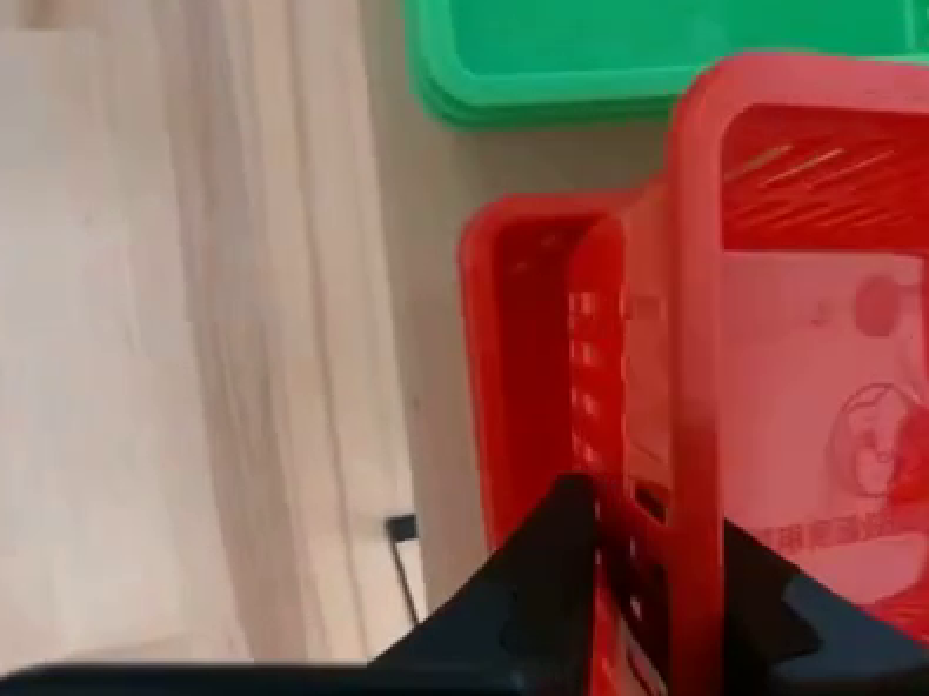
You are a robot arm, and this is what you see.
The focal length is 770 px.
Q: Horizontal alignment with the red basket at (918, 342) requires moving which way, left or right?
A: Right.
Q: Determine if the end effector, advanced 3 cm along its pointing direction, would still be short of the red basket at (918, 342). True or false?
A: True.
